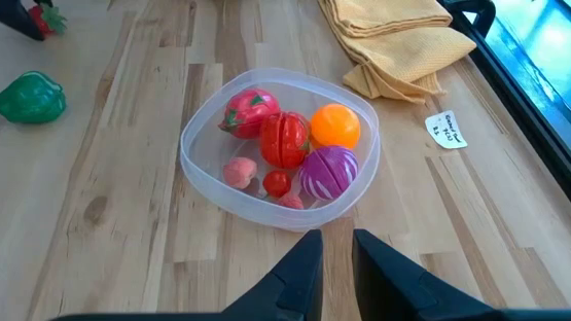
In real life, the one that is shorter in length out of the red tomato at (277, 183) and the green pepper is the red tomato.
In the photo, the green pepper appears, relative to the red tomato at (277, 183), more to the left.
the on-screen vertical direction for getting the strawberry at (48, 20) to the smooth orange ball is down
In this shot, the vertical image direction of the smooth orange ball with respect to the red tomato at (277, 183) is up.
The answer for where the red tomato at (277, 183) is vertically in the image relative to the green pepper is down.
